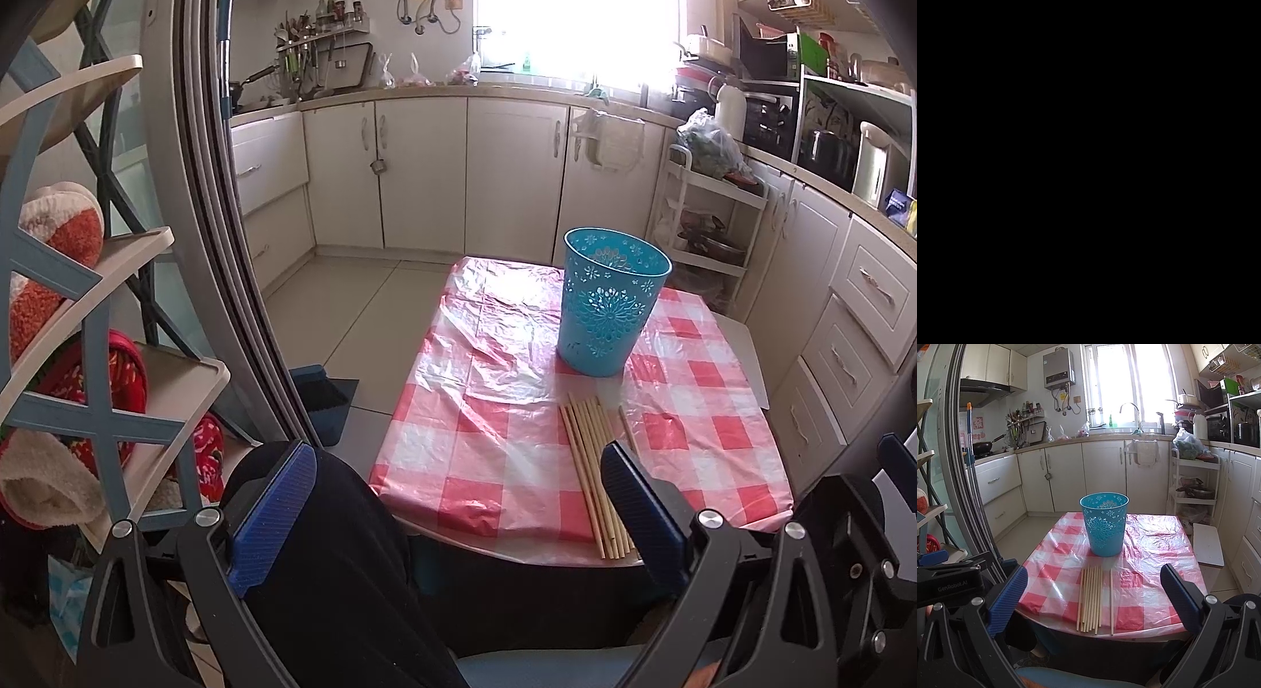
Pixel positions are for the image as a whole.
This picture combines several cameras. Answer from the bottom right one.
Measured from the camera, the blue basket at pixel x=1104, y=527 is 41.1 centimetres away.
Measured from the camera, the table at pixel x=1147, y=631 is 23.1 centimetres away.
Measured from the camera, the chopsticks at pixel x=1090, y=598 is 32.9 centimetres away.
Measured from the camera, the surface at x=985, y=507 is 118.1 centimetres away.
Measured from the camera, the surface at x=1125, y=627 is 25.2 centimetres away.
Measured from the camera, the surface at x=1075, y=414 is 166.1 centimetres away.
